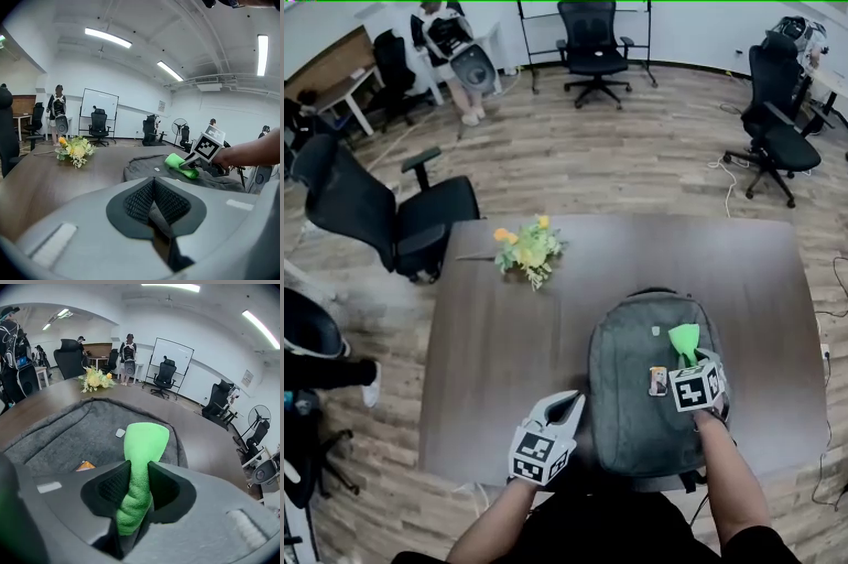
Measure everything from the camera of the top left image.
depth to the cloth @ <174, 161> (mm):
321
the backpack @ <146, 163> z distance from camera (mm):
366
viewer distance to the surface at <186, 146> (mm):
2580
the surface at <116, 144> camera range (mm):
2858
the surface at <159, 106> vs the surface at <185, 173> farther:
surface at <159, 106>
